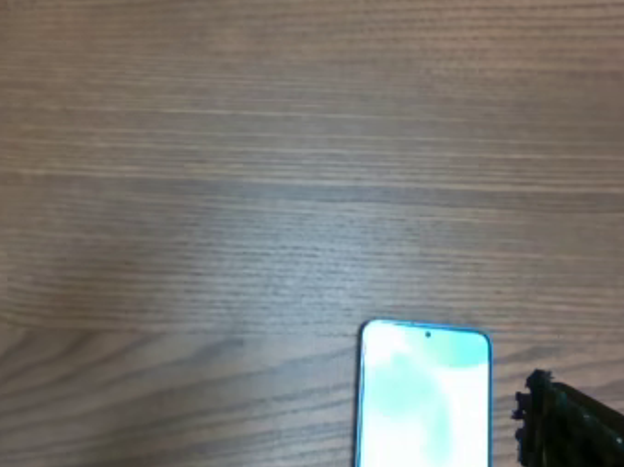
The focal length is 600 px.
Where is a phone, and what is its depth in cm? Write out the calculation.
Location: (424, 381)
Edges: (358, 422), (488, 422)
Span in the image = 488 - 358 = 130 px
Actual span ≈ 7.4 cm
Distance from the camera = focal length · actual span / span in the image = 600 · 7.4 / 130 = 34.2 cm
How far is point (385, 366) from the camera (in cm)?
33.6
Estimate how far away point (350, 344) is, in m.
0.346
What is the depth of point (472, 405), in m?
0.335
